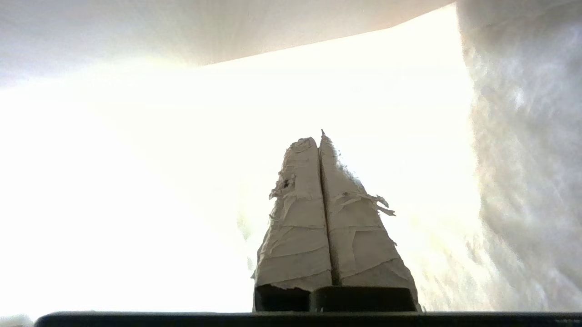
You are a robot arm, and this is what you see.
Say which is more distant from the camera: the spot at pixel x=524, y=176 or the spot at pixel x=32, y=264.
the spot at pixel x=32, y=264

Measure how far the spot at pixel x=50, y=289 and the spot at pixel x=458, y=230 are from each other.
630 mm

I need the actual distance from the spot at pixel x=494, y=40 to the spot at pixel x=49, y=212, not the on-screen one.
621 mm

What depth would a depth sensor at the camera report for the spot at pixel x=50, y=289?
458 mm

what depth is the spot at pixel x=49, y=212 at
439 mm

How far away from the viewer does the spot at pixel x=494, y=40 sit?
273 mm

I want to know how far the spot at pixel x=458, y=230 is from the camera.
396 mm

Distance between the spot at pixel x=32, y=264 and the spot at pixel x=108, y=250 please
109 mm

